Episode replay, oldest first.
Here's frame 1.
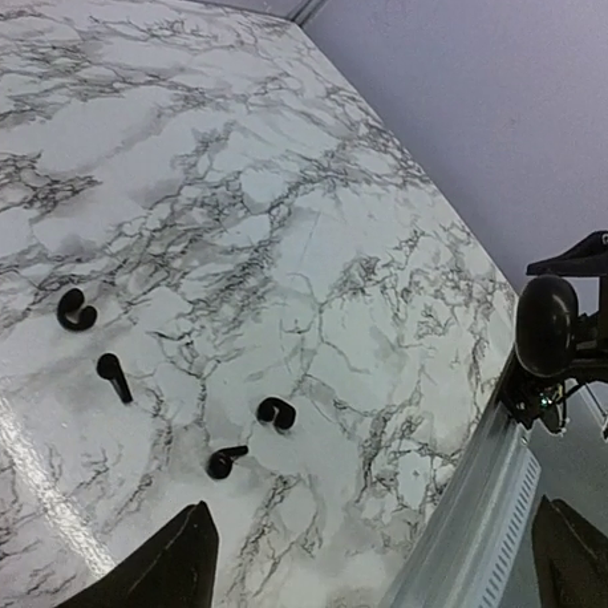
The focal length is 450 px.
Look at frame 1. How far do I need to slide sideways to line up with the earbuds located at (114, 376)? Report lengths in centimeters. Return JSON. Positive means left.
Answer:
{"left_cm": 15.5}
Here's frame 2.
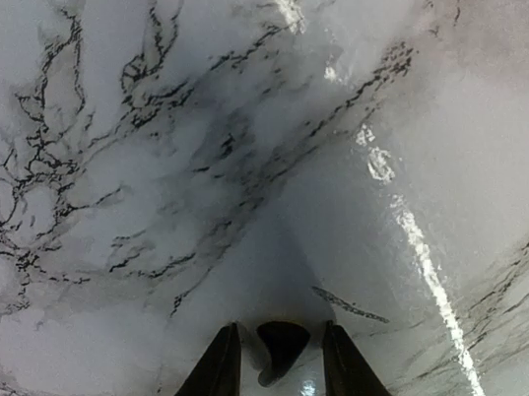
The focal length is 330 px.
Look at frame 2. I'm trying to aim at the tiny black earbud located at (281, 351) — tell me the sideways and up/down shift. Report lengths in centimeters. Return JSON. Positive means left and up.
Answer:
{"left_cm": 0.0, "up_cm": -0.4}
